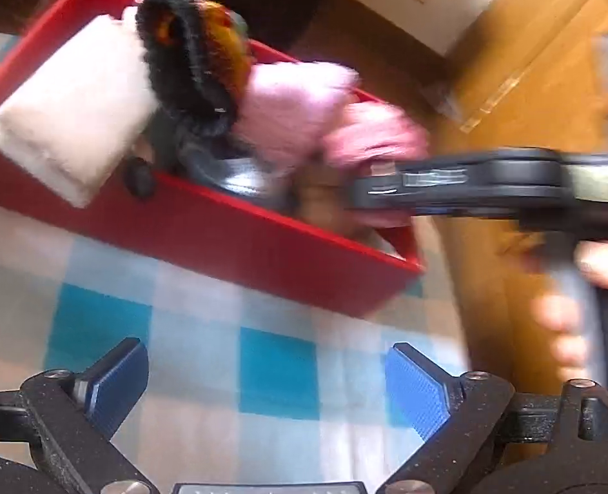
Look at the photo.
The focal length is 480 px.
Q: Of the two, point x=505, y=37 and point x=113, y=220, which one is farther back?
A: Point x=505, y=37 is further away.
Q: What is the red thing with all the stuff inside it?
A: An open box
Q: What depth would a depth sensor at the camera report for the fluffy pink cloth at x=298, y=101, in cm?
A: Maybe 29.0cm.
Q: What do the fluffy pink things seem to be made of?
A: Yarn or soft fabric
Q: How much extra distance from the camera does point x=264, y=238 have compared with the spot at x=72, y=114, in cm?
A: Around 8.4cm deeper.
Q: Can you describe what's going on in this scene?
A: A red box filled with soft pink bundles, a white block-like item and other odds and ends sits on a teal and white checked cloth. A hand on the right holds a black device over the box, and a gripper with blue pads shows at the bottom. The picture is somewhat blurry, especially on the right.
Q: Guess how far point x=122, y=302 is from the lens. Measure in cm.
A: Depth: 26.2cm.
